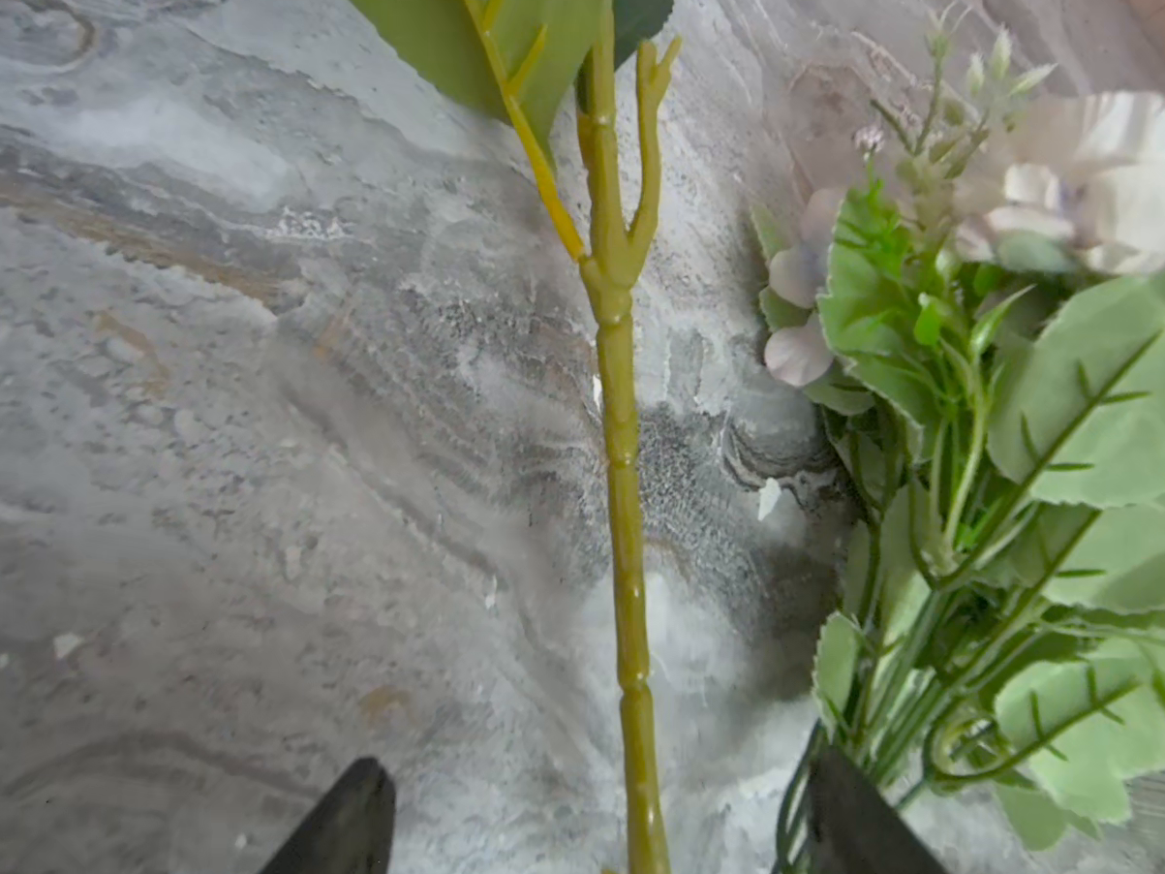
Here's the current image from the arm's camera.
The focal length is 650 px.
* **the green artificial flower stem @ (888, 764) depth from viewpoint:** 5.9 inches
